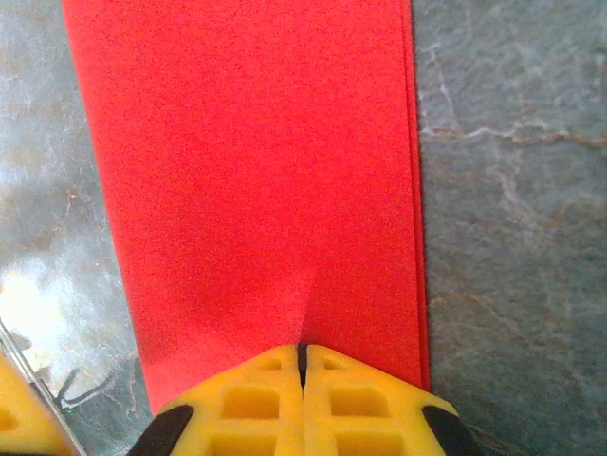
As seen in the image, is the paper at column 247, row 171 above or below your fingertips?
above
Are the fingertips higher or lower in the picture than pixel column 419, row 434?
higher
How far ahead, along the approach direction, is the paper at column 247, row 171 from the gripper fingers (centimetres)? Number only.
1.8
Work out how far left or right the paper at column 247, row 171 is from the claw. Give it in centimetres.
1.5 left
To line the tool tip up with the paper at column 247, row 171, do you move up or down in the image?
up
